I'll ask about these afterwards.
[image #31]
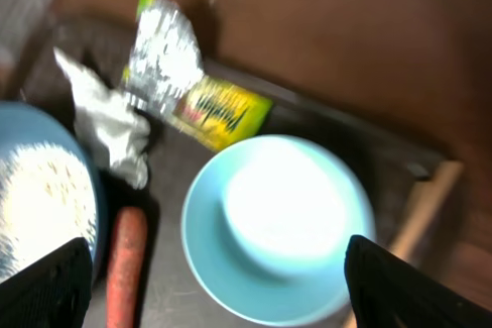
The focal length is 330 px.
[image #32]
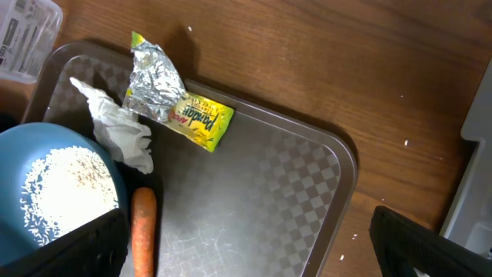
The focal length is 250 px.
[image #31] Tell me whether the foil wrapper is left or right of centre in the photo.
Left
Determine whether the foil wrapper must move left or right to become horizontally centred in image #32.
Right
